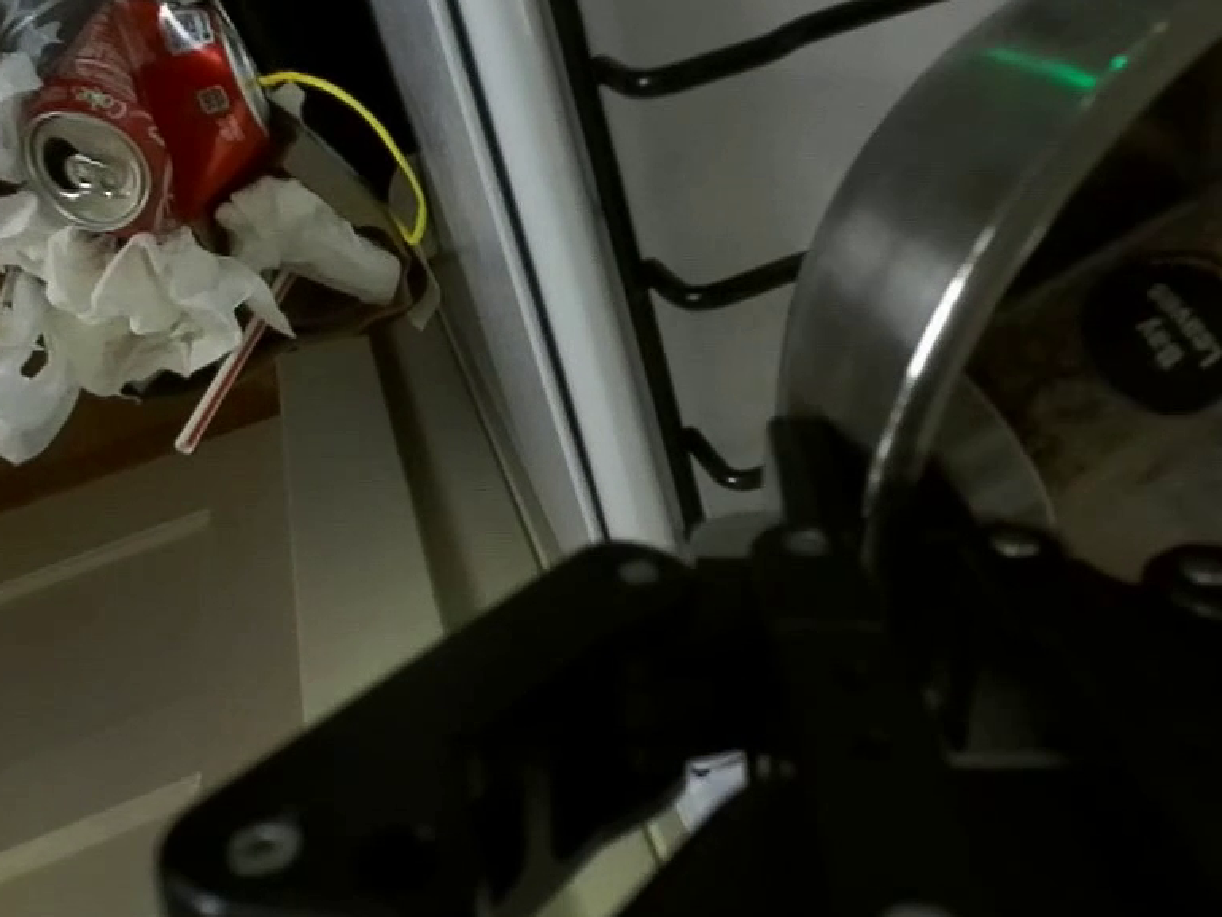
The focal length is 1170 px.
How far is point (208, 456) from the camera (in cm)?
125.3
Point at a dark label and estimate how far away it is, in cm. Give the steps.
Position in the image: (1167, 320)
Edges: (1169, 255), (1169, 414)
Span in pixels = 414 - 255 = 159 px
Physical span ~ 3.0 cm
Distance from the camera = focal length * physical span / span in pixels = 1170 * 3.0 / 159 = 22.1 cm
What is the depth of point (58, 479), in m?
1.27
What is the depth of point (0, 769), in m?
0.89
